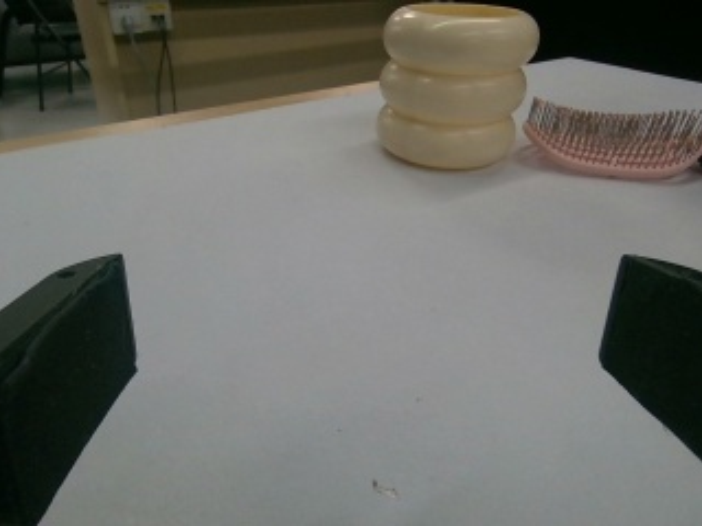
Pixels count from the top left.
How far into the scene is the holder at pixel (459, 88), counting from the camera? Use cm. 31.5 centimetres
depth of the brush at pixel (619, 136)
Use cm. 36.1 centimetres
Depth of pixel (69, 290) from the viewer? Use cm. 7.1 centimetres
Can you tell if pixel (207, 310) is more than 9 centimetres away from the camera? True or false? true
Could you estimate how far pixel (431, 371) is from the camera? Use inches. 7.3 inches
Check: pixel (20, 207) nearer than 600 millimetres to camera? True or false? true
